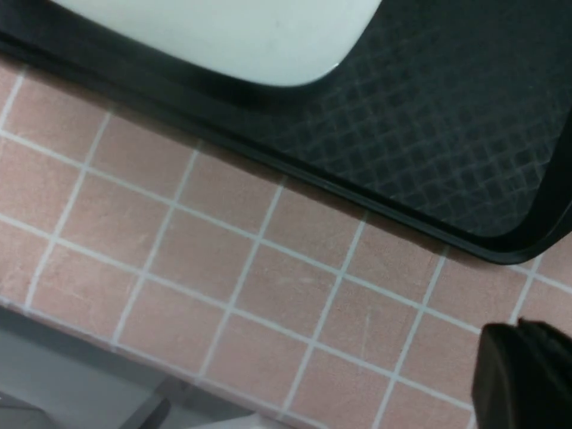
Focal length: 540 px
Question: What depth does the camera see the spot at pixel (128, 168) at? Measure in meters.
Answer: It's about 0.298 m away.

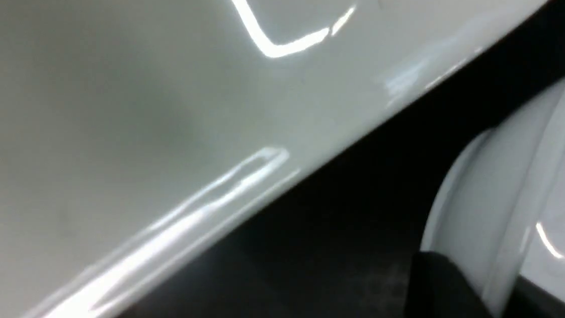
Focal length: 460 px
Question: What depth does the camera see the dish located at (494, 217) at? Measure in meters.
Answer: It's about 0.096 m away.

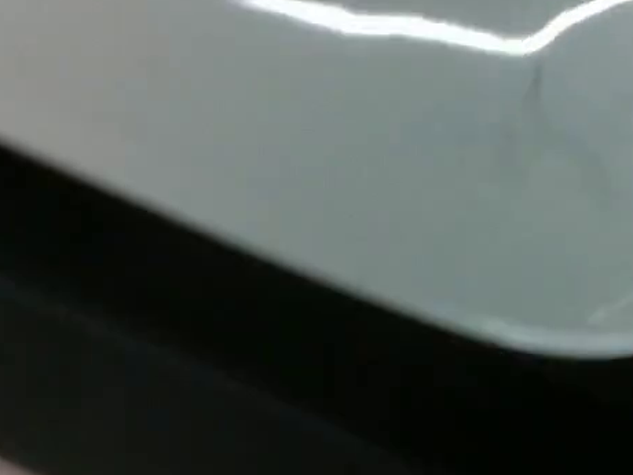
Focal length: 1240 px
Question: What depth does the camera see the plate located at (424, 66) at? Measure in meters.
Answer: It's about 0.167 m away.

